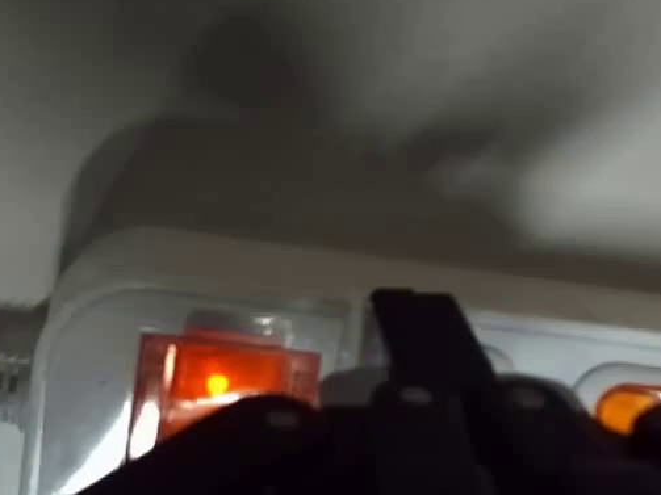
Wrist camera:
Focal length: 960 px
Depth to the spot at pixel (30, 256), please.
about 7.9 inches

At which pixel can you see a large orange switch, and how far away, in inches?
(226, 376), 6.8 inches

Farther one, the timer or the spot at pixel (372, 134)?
timer not visible

